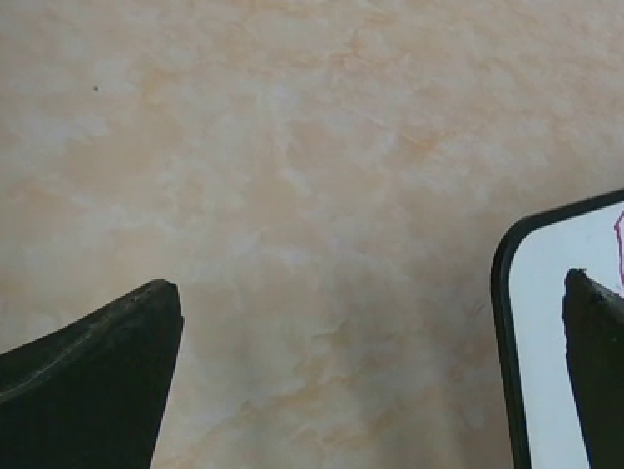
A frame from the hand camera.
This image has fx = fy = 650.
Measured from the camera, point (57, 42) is 0.43 m away.
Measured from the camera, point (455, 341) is 0.42 m away.
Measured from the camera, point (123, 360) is 0.12 m away.
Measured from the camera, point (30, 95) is 0.40 m away.
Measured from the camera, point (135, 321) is 0.13 m away.
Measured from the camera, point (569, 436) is 0.26 m away.
